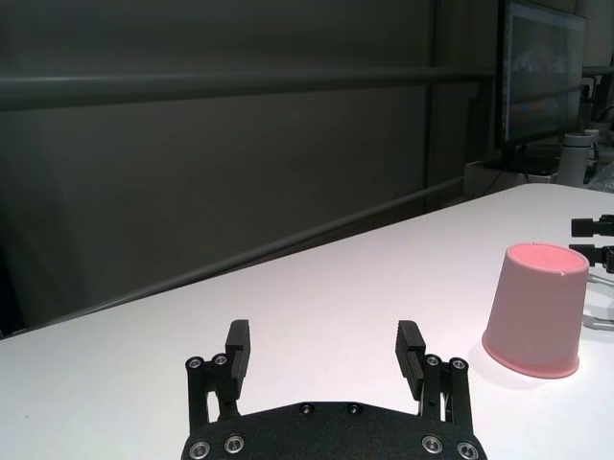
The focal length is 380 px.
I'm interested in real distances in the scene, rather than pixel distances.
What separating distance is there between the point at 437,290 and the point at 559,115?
3.869 ft

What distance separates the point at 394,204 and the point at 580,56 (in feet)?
2.97

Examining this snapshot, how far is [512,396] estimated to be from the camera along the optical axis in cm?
25.4

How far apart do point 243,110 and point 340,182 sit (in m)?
0.40

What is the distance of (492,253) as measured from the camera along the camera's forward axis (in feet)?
1.54

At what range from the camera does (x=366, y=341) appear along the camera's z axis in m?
0.32

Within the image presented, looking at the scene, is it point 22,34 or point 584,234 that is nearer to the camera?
point 584,234

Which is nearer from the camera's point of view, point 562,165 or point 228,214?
point 228,214

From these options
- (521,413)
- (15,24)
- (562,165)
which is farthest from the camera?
(562,165)

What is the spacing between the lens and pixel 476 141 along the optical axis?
1.35m

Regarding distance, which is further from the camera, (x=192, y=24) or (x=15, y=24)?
(x=192, y=24)

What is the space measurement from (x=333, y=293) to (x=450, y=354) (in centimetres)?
13.5

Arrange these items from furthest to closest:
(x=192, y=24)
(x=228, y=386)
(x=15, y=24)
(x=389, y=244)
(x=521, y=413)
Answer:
(x=192, y=24) → (x=15, y=24) → (x=389, y=244) → (x=521, y=413) → (x=228, y=386)

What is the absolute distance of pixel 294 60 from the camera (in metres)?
0.99

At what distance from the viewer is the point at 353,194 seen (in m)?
1.23

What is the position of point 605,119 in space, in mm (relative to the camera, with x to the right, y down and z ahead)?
(1486, -543, 1833)

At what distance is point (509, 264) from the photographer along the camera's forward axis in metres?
0.27

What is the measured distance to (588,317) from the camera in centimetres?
33.5

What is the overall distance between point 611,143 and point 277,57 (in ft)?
4.44

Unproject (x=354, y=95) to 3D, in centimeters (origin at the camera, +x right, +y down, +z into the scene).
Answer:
(15.2, -40.4, 112.9)

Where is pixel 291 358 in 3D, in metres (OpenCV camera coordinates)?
(-0.010, 0.104, 0.302)

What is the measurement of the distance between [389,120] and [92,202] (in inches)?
36.67

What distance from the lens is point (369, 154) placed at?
4.058 ft
